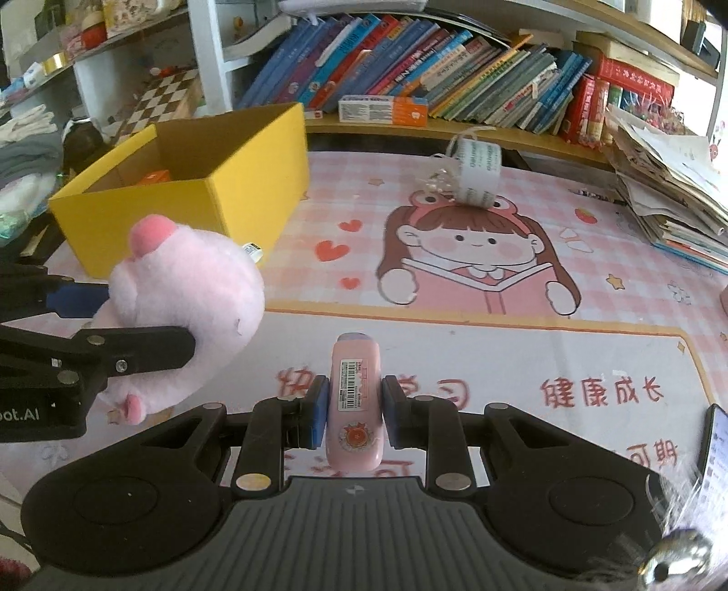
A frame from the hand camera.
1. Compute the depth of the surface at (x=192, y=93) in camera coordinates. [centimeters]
It's 49.3 cm away.
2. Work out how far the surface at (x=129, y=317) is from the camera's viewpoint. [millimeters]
The depth is 121 mm.
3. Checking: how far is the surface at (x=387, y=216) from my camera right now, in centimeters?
Close to 38.3 cm.
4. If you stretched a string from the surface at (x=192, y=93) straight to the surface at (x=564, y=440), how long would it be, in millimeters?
They're about 696 mm apart.
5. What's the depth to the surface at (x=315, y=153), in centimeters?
Estimated at 51.8 cm.
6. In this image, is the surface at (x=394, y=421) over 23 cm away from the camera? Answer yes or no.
no
